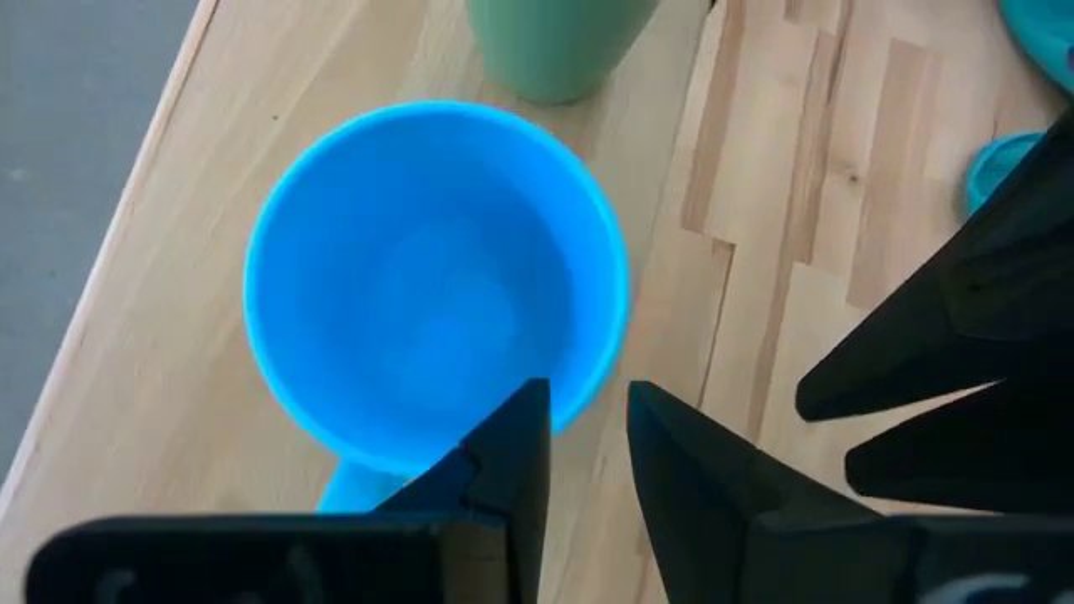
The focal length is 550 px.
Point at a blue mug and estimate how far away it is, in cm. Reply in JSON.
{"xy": [433, 294], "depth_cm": 19.2}
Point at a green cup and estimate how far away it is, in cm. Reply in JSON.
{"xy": [557, 41], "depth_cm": 17.2}
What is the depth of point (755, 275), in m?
0.383
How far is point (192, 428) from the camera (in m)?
0.196
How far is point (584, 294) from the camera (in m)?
0.151
